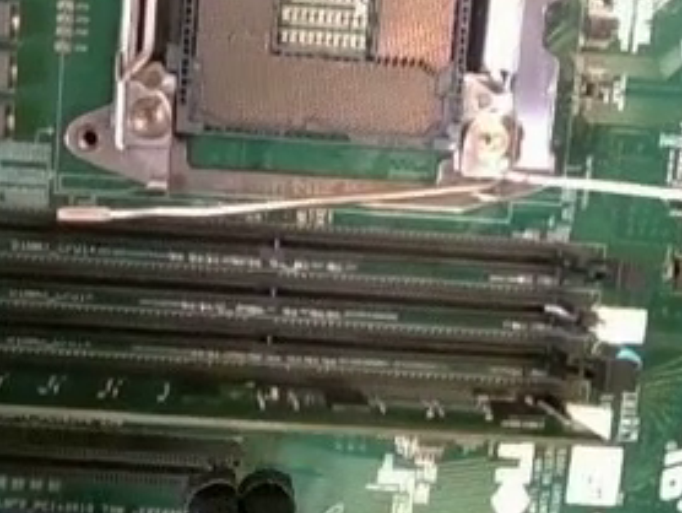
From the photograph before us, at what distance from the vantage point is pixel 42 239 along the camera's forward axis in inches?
7.62

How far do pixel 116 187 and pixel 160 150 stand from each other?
0.49 inches

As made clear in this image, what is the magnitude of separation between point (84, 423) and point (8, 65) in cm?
7.6

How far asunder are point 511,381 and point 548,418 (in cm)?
1.3

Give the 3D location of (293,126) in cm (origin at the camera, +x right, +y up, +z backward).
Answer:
(-1.0, 2.7, -20.0)

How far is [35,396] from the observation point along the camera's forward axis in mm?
177

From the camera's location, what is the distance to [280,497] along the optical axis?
14.4cm

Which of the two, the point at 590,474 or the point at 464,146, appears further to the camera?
the point at 590,474

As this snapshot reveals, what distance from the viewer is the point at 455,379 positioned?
0.699 feet

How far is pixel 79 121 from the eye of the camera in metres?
0.192

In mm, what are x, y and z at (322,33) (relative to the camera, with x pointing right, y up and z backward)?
(-4, 46, -199)

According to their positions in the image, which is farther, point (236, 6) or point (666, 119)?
point (666, 119)

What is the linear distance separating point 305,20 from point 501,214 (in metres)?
0.058

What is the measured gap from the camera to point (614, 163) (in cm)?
21.6

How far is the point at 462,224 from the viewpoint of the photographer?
21.1cm

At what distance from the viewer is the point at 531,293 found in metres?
0.212

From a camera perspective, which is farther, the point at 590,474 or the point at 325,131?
the point at 590,474
